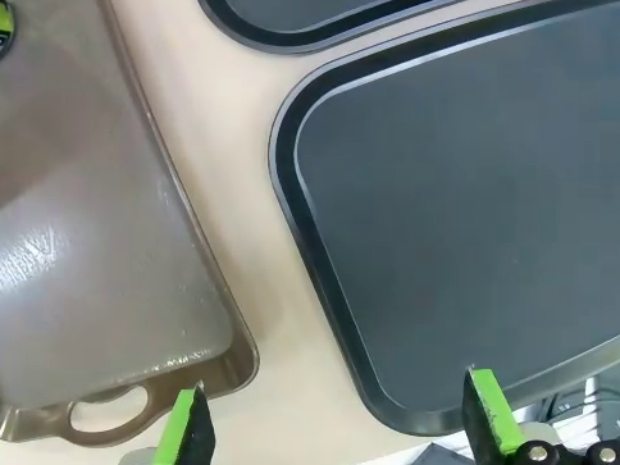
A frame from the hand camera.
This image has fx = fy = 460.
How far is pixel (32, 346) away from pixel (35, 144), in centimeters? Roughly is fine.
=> Best guess: 16 cm.
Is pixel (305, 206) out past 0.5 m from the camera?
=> No
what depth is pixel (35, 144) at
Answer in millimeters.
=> Around 282 mm.
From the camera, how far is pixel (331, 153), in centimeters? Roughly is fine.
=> Estimated at 28 cm.
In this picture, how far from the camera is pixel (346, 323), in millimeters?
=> 302 mm from the camera.
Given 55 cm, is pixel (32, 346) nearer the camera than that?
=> Yes
